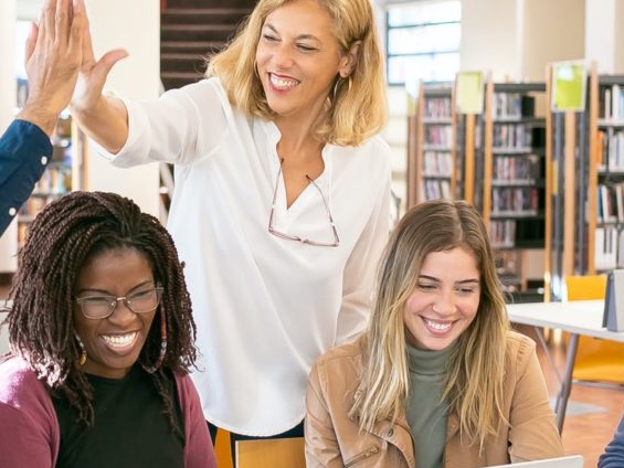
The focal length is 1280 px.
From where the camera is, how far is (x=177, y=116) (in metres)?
2.20

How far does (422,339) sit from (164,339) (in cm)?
53

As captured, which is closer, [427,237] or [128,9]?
[427,237]

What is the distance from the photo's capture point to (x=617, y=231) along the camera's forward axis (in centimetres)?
976

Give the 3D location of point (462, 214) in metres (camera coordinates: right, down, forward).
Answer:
(0.28, -0.04, 2.37)

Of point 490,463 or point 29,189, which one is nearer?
point 29,189

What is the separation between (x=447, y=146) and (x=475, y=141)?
4.57 ft

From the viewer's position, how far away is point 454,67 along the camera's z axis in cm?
1938

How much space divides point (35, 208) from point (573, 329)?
350 inches

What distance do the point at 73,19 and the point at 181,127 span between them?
19.2 inches

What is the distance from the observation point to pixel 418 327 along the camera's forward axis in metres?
2.31

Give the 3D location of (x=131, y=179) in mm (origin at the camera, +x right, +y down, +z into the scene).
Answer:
(-818, -249, 5766)

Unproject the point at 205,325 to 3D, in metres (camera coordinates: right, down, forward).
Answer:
(-0.19, 0.16, 2.25)

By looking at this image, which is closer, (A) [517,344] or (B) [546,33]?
(A) [517,344]

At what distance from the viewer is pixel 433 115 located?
12.2 metres

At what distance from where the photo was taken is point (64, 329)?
190cm

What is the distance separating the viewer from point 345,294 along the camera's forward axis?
2.42 m

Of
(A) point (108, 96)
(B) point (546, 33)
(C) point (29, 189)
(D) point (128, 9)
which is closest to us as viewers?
(C) point (29, 189)

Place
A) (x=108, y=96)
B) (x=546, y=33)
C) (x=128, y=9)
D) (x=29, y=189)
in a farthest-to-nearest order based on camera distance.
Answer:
1. (x=546, y=33)
2. (x=128, y=9)
3. (x=108, y=96)
4. (x=29, y=189)

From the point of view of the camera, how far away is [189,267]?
2268mm

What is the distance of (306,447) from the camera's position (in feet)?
7.41

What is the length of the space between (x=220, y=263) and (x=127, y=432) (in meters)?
0.42

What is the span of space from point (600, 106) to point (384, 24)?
1051cm
